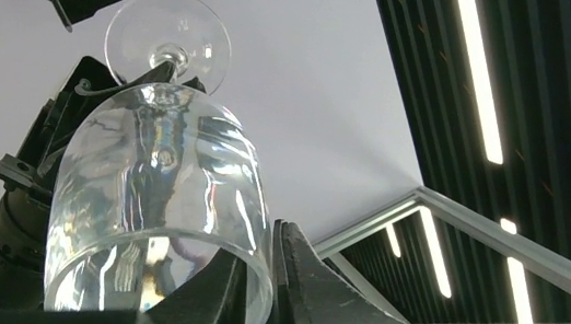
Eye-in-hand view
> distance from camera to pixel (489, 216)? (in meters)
Approximately 2.91 m.
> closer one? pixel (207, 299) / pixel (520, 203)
That's pixel (207, 299).
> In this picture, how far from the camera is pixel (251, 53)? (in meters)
About 0.82 m.
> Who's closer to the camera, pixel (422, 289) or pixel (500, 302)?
Looks like pixel (500, 302).
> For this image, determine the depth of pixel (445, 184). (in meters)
Somewhere near 3.25 m.
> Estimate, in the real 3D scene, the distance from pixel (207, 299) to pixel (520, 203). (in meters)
It's about 2.83 m.
